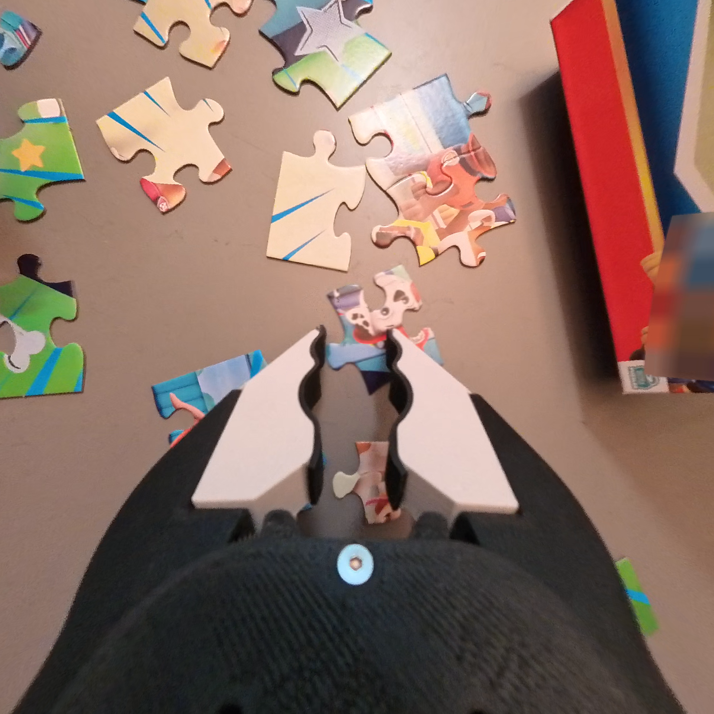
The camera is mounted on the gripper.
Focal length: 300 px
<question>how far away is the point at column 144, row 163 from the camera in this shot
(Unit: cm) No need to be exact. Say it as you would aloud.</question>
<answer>sixteen centimetres</answer>
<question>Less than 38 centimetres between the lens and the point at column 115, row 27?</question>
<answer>yes</answer>
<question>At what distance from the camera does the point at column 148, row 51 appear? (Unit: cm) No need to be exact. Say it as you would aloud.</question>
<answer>sixteen centimetres</answer>
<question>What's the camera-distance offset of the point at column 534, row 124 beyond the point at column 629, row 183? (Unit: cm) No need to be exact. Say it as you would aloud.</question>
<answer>four centimetres</answer>
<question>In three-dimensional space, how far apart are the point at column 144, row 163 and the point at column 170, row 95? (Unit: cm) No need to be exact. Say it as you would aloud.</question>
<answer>four centimetres</answer>
